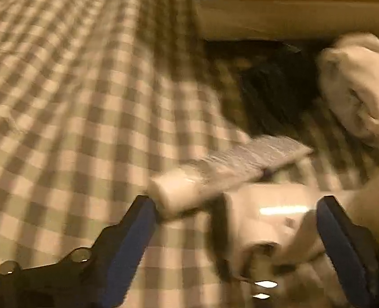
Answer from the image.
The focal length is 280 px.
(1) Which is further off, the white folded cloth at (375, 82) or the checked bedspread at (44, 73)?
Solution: the checked bedspread
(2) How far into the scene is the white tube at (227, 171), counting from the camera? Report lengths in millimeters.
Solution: 140 millimeters
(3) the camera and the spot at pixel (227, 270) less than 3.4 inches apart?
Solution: no
